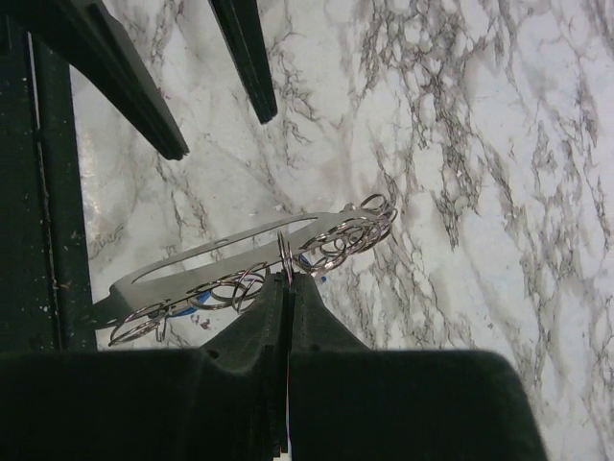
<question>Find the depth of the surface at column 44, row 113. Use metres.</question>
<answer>about 0.327 metres</answer>
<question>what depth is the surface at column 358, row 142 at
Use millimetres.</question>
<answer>about 410 millimetres</answer>
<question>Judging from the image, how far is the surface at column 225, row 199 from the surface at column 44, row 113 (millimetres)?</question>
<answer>about 173 millimetres</answer>
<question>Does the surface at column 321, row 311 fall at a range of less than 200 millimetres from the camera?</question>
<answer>yes</answer>
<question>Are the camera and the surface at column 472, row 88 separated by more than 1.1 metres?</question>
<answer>no</answer>
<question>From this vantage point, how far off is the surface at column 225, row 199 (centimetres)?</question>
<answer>about 36.5 centimetres</answer>
